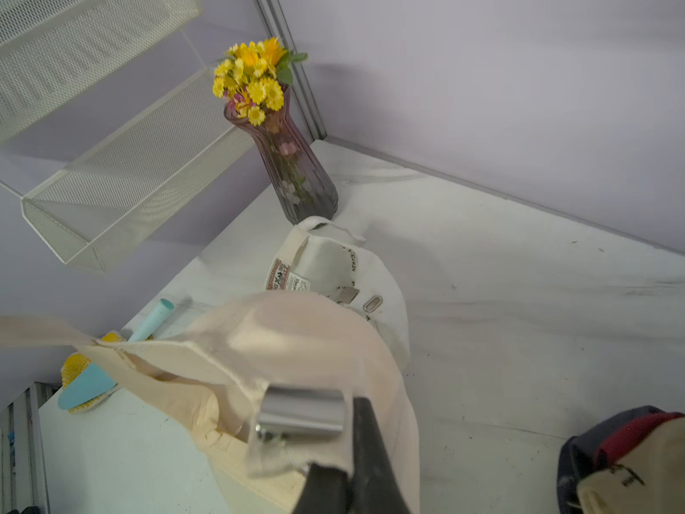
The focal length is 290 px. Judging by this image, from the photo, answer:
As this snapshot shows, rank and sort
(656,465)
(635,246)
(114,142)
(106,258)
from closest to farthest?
1. (656,465)
2. (635,246)
3. (106,258)
4. (114,142)

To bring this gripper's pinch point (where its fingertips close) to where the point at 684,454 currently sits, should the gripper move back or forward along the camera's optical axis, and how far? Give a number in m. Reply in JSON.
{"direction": "forward", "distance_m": 0.072}

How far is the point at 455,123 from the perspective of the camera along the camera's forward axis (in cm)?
43.0

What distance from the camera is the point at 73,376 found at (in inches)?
18.93

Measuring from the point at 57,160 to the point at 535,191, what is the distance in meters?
0.688

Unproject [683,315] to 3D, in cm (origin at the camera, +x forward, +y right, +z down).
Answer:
(29.0, 35.0, 5.6)

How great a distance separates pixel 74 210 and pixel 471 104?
598 mm

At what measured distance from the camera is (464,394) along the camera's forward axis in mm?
315

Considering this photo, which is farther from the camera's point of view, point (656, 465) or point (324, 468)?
point (656, 465)

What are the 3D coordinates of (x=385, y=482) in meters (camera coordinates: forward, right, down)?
(0.063, 0.009, 0.045)

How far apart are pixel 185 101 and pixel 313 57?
24.8 centimetres

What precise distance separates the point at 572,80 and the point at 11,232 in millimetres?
744

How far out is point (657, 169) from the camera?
29.9 cm

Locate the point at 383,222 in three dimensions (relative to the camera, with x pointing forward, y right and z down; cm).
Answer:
(48.1, 7.0, -5.5)

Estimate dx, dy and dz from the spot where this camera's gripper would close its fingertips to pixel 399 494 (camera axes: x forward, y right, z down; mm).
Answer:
(-35, 10, -2)

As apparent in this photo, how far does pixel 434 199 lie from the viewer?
474 millimetres

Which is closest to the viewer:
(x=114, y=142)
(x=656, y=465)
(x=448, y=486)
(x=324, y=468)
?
(x=324, y=468)

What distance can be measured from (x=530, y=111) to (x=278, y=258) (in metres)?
0.357

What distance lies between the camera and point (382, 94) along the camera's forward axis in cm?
49.3

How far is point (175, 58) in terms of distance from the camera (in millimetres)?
452

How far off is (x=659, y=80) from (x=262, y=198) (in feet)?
1.934

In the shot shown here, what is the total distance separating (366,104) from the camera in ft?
1.763

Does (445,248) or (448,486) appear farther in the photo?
(445,248)

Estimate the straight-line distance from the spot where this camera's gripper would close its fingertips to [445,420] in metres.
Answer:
0.263

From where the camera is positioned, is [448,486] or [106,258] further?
[106,258]

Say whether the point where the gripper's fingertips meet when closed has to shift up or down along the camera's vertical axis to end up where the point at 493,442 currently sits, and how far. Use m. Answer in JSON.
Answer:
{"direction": "down", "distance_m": 0.122}

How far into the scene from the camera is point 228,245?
1.890ft
